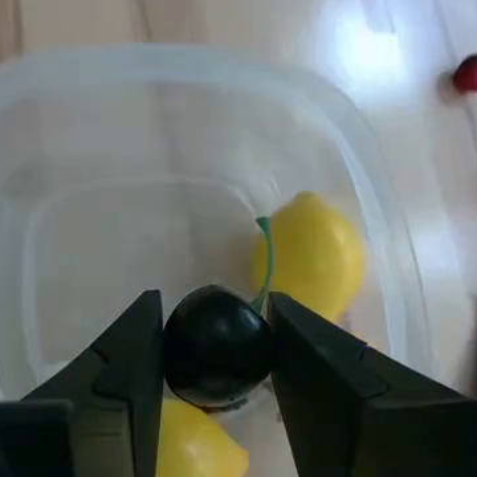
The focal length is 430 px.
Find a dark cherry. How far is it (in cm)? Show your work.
Position in the image: (219, 346)
Edge pixels: (172, 390), (253, 309)
Span in the image = √((253 − 172)² + (390 − 309)²) = 115 px
Real span ≈ 2.5 cm
Distance from the camera = focal length × real span ÷ span in the image = 430 × 2.5 ÷ 115 = 9.3 cm
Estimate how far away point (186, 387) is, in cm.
9.4
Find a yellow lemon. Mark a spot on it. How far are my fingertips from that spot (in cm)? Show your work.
Where the fingertips would meet: at (224, 311), depth ≈ 10.9 cm
Yellow lemon: at (319, 249), depth ≈ 16.7 cm
Forward = object depth − fingertip depth = 16.7 − 10.9 = 5.8 cm
Right of the fingertips ≈ 4.3 cm
Down from the fingertips ≈ -1.4 cm
Total distance = √(forward² + right² + down²) = √(5.8² + 4.3² + (-1.4)²) = 7.4 cm
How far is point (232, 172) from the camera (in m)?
0.207
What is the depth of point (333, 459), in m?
0.067
